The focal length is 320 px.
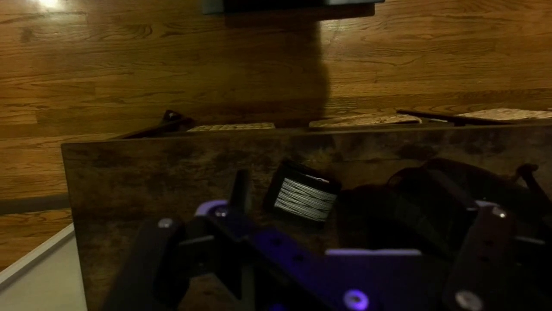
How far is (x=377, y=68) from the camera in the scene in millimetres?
1377

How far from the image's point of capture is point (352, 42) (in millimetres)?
1352

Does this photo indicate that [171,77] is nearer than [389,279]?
No

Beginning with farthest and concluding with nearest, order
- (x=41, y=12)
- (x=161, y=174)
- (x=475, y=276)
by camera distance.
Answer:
(x=41, y=12)
(x=161, y=174)
(x=475, y=276)

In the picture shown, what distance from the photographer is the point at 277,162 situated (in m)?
0.551

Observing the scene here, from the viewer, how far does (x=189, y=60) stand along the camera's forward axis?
133.7 centimetres

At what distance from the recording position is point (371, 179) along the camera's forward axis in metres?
0.562

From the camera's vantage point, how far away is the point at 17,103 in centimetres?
134.3

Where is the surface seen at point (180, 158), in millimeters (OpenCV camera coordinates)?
(-168, 4, 546)

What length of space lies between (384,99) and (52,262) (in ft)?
4.471

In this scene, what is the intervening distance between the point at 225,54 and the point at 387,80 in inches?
27.92

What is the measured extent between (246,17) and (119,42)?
53.7 centimetres

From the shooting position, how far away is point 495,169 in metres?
0.568

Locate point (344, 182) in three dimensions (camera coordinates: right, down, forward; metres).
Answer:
(0.119, 0.047, 0.562)

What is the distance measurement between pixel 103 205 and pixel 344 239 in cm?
43.6

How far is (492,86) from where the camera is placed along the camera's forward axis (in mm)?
1412

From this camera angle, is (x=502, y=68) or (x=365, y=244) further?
(x=502, y=68)

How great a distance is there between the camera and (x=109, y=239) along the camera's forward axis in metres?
0.569

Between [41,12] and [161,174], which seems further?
[41,12]

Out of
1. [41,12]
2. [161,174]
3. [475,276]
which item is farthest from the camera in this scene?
[41,12]

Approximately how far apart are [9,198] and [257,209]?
4.722 ft

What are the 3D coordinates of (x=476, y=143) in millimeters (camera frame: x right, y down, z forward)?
(352, -23, 560)

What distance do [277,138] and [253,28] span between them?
931mm
